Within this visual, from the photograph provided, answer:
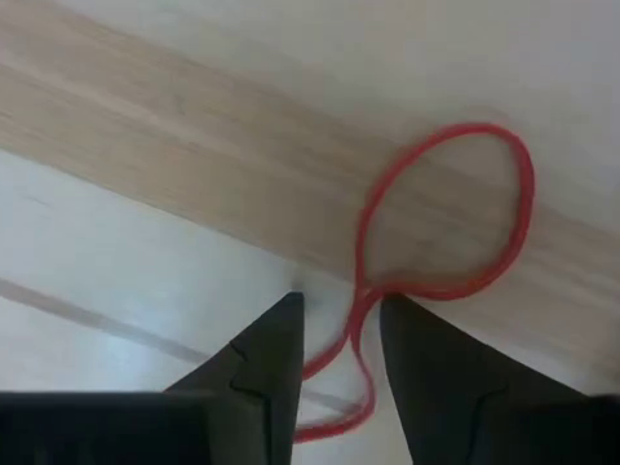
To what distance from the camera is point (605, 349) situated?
123 mm

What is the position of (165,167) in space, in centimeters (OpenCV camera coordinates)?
(-3.4, -1.5, 9.8)

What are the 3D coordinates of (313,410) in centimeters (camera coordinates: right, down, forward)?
(0.1, 5.8, 13.5)

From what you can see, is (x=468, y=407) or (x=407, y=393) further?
(x=407, y=393)

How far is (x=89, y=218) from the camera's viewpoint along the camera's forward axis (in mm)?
105

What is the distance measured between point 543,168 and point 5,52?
12.1cm

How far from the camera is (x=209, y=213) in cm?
10.4

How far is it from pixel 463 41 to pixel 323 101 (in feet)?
0.100

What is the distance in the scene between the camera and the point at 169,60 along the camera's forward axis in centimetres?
8.7

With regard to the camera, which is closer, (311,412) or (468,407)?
(468,407)

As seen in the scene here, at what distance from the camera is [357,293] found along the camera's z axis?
0.375 ft

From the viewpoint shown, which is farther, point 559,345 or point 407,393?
point 559,345

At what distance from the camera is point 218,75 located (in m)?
0.088

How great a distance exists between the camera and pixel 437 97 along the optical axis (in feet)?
0.295

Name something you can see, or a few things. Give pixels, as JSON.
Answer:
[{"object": "red rubber band", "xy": [444, 221]}]

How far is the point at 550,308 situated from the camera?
11.6 centimetres

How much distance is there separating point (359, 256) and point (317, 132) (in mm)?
34

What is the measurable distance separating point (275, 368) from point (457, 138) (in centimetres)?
6.4
